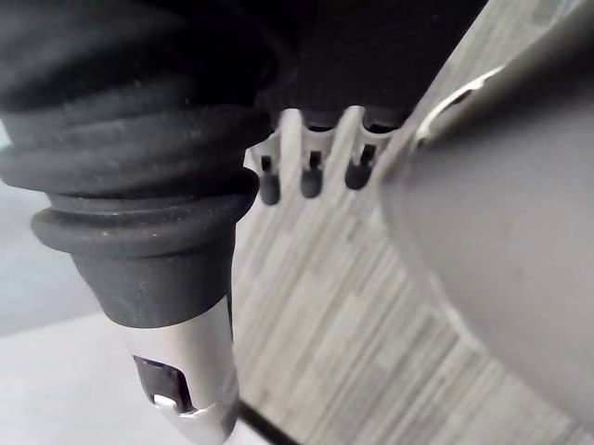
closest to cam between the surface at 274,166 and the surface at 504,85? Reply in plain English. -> The surface at 274,166, it seems.
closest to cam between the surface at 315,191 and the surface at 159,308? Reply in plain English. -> The surface at 159,308, it seems.
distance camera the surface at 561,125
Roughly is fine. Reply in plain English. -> 138 mm from the camera.
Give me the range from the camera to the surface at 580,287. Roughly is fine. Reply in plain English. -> 136 mm from the camera.
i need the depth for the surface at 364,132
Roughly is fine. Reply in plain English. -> 133 mm or so.
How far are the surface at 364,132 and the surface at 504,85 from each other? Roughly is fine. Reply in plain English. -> They're about 143 mm apart.
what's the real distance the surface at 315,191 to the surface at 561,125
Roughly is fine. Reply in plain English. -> roughly 127 mm
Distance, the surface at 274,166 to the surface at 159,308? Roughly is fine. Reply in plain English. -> I'd say 105 mm.
